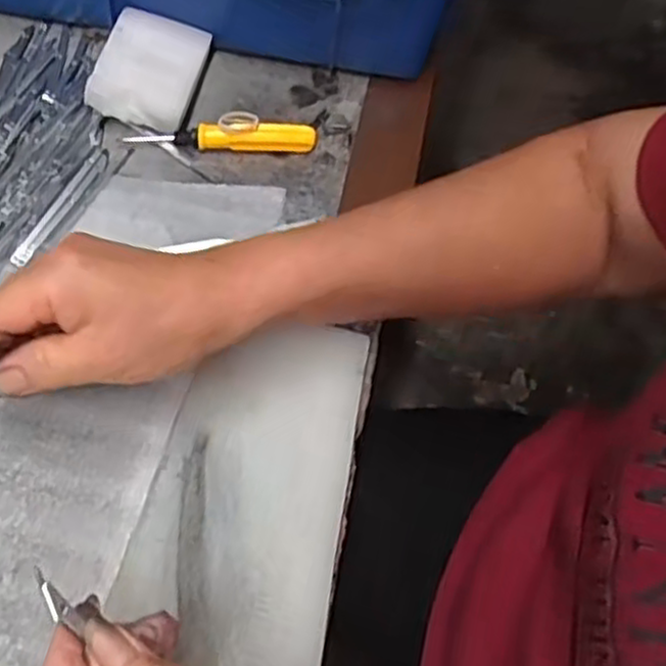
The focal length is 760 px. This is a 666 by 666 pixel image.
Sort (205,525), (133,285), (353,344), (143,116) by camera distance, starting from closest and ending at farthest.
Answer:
(133,285), (205,525), (353,344), (143,116)

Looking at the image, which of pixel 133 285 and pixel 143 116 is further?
pixel 143 116

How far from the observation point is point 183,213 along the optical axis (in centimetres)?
41.7

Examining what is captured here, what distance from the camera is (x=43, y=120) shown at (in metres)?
0.422

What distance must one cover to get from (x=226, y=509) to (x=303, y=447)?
4.5 cm

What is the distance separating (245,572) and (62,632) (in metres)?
0.094

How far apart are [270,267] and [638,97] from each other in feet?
4.008

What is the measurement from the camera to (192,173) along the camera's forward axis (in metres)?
0.432

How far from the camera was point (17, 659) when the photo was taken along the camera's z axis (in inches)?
11.65

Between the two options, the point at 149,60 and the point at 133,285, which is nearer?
the point at 133,285

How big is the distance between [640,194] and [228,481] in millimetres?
208

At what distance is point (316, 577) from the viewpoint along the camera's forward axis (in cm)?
32.9

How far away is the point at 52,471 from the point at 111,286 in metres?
0.111

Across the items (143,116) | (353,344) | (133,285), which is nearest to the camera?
(133,285)

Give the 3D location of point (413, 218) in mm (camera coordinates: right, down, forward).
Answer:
(32, -50, 336)

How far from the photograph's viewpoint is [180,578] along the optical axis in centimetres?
31.6

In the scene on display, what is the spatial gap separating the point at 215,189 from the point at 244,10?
0.111 metres

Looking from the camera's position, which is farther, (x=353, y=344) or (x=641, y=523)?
(x=353, y=344)

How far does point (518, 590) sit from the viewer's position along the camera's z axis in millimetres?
388

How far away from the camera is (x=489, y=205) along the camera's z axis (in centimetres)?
33.9

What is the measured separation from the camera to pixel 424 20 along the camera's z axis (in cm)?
43.6

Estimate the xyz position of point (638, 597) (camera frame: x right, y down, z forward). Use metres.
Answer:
(0.096, 0.085, 0.280)

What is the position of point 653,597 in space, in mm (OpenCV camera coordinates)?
(99, 84, 276)
